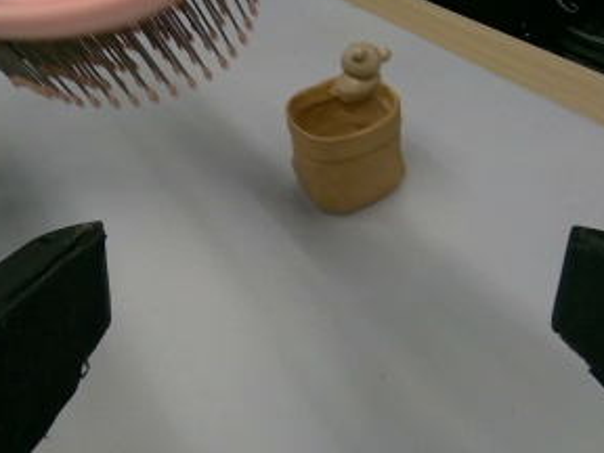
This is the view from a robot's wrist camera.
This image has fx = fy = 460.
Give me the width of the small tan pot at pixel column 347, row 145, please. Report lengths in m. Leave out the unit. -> 0.071
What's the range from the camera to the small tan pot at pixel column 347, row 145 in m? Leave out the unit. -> 0.290
